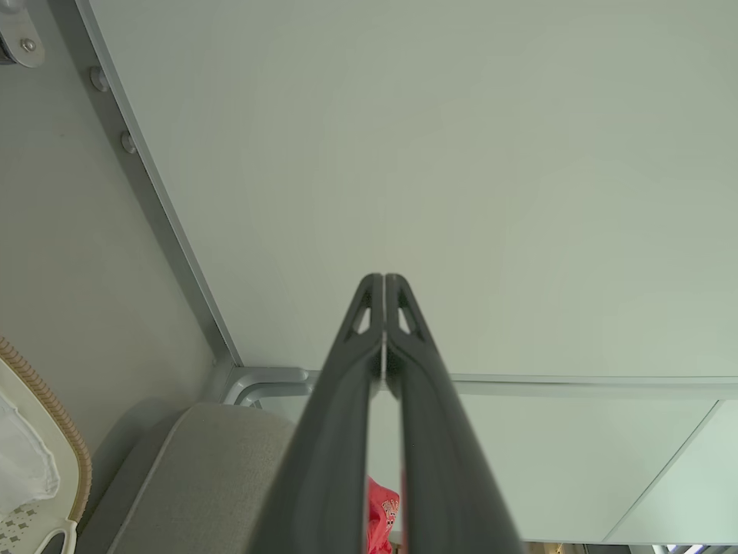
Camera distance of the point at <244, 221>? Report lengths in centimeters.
69.0cm

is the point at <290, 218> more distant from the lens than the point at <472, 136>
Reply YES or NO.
YES

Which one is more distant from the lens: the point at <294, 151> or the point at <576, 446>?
The point at <576, 446>

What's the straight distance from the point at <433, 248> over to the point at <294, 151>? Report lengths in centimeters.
29.7cm

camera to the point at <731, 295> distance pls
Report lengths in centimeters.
65.4cm

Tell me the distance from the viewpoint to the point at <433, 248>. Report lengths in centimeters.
69.7cm

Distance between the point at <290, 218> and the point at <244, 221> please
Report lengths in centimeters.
8.7cm

